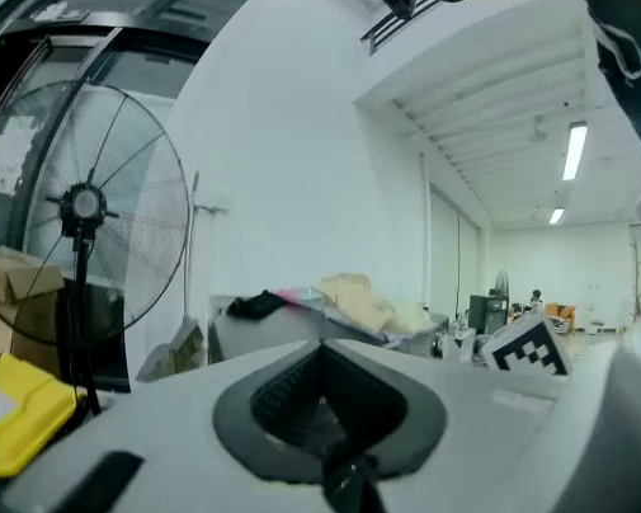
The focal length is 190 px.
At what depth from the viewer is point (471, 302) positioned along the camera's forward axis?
7.214 feet

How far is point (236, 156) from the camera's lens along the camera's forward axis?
0.85 m

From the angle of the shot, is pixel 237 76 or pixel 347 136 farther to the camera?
pixel 347 136

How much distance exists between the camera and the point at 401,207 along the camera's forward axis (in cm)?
168.1

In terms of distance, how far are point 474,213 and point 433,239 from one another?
2030mm

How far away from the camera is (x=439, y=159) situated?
7.164ft

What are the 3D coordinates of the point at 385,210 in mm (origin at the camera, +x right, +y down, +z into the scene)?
(539, -383, 1526)

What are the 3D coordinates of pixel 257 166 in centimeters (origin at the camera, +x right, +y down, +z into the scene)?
(-33.1, -46.8, 91.5)

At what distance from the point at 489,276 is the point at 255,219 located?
18.267 ft

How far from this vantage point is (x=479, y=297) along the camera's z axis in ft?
6.79

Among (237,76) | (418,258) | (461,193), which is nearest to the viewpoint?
(237,76)

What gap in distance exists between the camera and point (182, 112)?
672 millimetres

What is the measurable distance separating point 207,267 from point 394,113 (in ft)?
6.80

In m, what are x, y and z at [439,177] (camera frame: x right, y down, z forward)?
(1.672, -1.094, 2.316)

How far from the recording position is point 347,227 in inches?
50.01

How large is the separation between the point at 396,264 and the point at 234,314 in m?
1.49

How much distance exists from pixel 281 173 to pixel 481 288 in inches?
209.91

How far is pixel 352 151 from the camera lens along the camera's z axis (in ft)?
4.31

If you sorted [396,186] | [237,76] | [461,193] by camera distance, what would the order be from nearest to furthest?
[237,76] < [396,186] < [461,193]

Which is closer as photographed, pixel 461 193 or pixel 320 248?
pixel 320 248

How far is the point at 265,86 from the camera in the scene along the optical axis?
91.1cm

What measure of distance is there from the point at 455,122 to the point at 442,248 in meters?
1.73

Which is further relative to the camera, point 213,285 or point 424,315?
point 213,285
